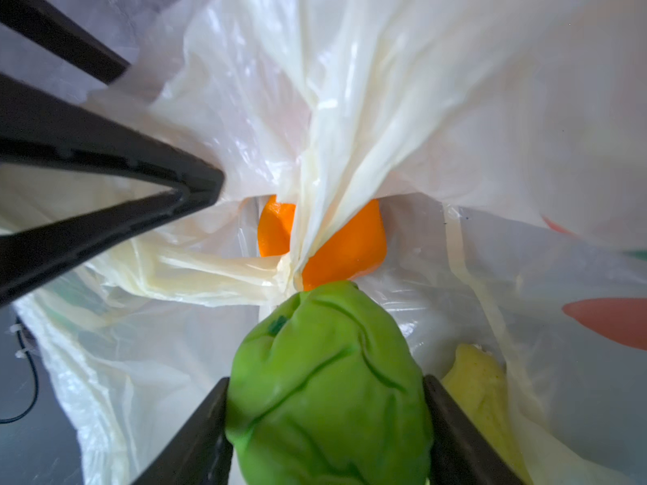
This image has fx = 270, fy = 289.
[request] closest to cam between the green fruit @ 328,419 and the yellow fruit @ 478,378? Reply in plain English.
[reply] Going with the green fruit.
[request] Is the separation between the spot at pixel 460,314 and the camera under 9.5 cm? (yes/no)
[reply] No
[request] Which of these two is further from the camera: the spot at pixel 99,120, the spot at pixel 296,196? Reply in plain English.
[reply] I'd go with the spot at pixel 296,196.
